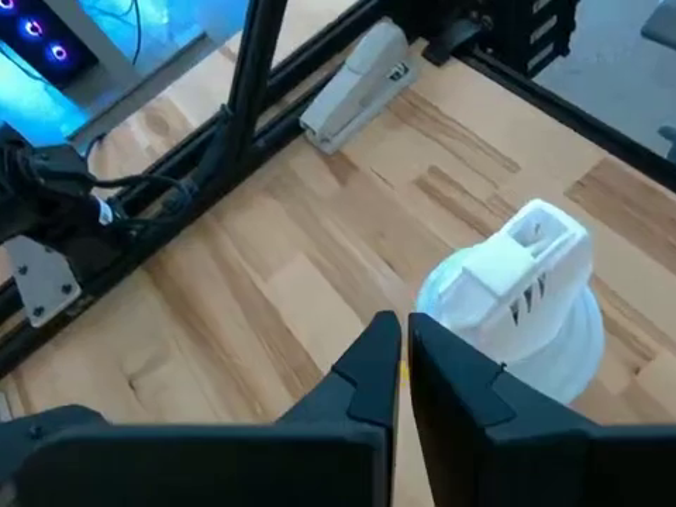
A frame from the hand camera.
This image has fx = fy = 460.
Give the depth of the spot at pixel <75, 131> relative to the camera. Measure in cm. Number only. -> 180.4
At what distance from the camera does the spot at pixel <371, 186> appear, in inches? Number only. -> 15.3
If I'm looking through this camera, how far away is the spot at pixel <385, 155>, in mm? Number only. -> 397
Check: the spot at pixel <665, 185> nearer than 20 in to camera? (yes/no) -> Yes.
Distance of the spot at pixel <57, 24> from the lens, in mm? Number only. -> 1839
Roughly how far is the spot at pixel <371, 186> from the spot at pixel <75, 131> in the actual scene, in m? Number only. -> 1.799
